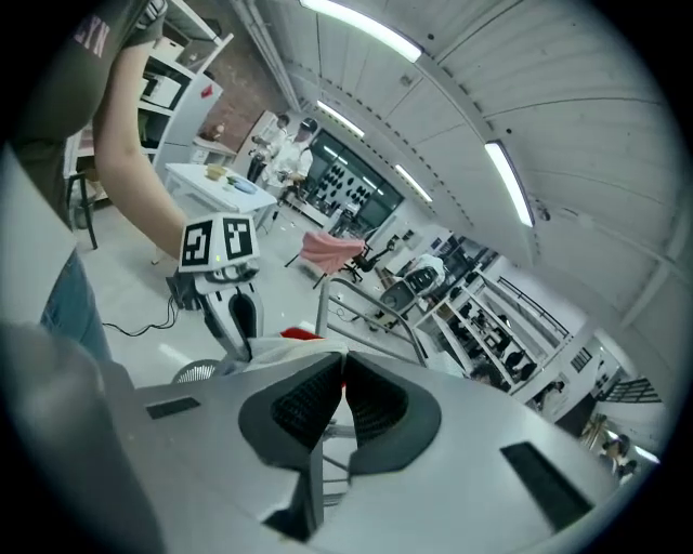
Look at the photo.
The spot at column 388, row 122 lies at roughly 2.39 m from the camera.
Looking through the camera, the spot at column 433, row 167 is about 2.74 m away.
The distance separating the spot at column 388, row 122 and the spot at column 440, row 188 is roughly 1.86 m.
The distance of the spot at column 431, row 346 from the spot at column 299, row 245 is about 3.29 m.
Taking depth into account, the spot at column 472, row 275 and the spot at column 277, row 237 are 3.62 m apart.
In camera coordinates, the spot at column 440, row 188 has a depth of 3.26 m.
